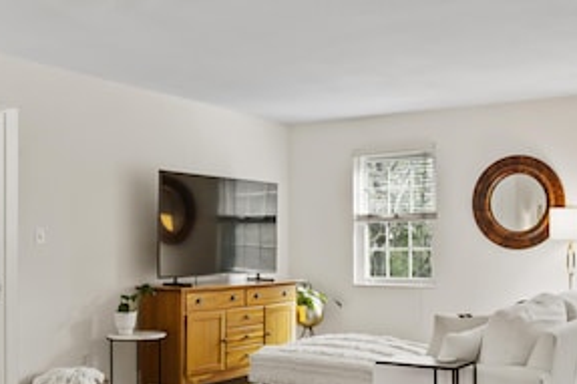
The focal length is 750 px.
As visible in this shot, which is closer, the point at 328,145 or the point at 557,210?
the point at 557,210

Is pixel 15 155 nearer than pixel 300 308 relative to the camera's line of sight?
Yes

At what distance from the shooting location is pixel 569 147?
6124 millimetres

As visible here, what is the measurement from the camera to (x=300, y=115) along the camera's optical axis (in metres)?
7.24

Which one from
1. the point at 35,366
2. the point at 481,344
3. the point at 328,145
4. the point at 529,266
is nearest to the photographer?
the point at 481,344

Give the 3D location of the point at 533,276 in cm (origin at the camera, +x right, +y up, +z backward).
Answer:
(208, -71, -618)

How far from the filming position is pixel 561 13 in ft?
13.3

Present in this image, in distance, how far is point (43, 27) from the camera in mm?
4535

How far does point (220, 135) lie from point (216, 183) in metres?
0.67

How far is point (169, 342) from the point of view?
18.7 feet

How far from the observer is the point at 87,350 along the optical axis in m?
5.55

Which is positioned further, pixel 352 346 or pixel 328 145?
pixel 328 145

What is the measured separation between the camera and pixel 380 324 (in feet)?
23.2

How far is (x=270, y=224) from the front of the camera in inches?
276

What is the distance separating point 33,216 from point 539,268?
396 centimetres

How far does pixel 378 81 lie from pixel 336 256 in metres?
2.21

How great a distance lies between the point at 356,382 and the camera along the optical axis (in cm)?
475

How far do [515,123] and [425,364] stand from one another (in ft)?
10.9

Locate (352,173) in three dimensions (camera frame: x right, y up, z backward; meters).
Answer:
(0.64, 0.17, -7.34)

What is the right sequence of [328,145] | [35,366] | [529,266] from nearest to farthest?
[35,366] → [529,266] → [328,145]

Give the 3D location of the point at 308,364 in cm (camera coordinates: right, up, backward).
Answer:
(14, -116, -498)

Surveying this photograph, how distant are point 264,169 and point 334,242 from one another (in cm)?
99

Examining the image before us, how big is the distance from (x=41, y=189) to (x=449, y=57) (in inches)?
114
